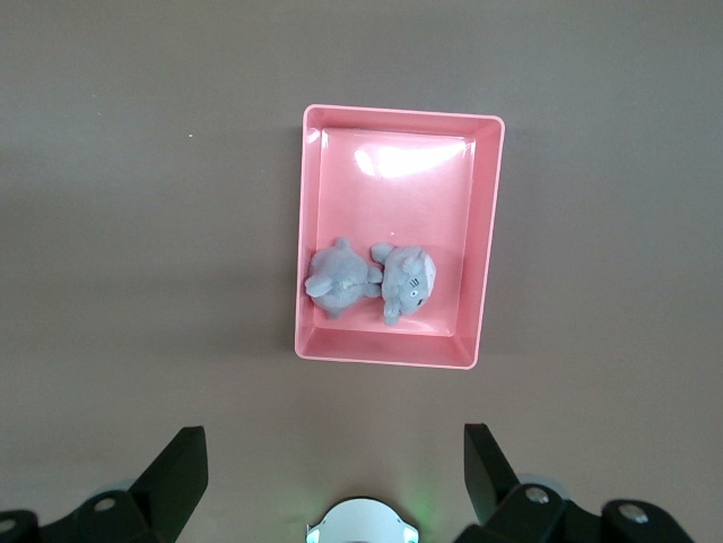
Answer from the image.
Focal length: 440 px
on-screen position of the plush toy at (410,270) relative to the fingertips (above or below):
above
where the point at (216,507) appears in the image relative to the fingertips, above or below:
below
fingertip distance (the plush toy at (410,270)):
16.6 in
